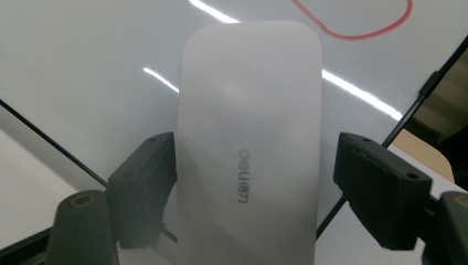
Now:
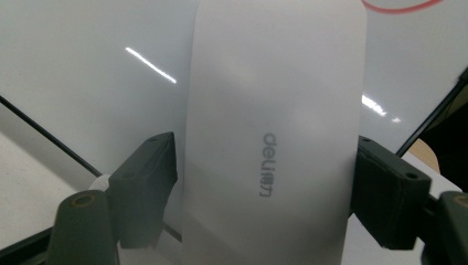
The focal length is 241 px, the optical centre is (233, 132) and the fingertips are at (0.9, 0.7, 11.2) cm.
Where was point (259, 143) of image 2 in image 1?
[235, 157]
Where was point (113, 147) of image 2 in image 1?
[112, 154]
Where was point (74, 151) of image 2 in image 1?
[75, 157]
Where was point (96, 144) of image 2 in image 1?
[97, 151]
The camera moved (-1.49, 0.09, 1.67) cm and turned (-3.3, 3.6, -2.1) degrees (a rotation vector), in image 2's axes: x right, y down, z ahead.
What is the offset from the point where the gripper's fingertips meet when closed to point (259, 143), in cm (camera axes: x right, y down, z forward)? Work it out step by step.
Same point in image 1: (235, 157)
Lens distortion: small
With the camera's turn undone = (235, 157) rotated by (3.3, -3.6, 2.1) degrees = (219, 143)
Shift in x = 219 - 259 = -40 px
Pixels from centre = 219 - 233 = -14 px
Depth = (focal length * move right - pixels from centre * move ahead) / shift = (241 * (-1.49) - (-14) * 1.67) / (-40) = (-359.09 - (-23.38)) / (-40) = -335.71 / (-40) = 8.4 cm
Right of the camera = (x - centre x) * depth / focal length = (259 - 233) * 8.4 / 241 = 0.9 cm
Down from the camera = (y - centre y) * depth / focal length = (143 - 132) * 8.4 / 241 = 0.4 cm
Offset = (right, down, depth) - fingertips = (0.9, 0.4, 8.4) - (0.9, 0.7, 11.2) = (0.0, -0.3, -2.8) cm
Would closing now pinch that exact spot? maybe
